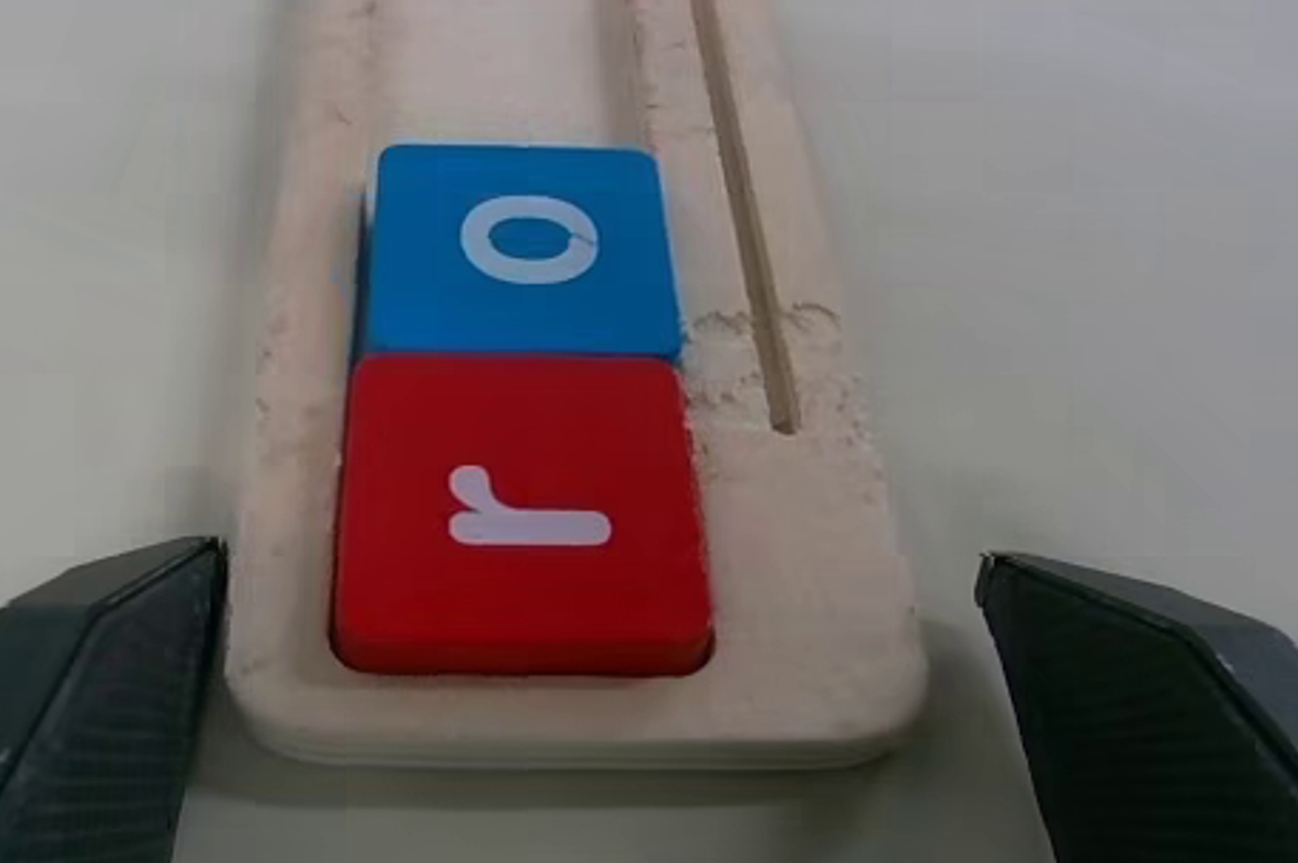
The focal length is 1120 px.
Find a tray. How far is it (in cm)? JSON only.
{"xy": [475, 1], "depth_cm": 14.8}
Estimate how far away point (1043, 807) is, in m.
0.086
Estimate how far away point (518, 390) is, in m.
0.100
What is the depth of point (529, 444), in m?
0.096
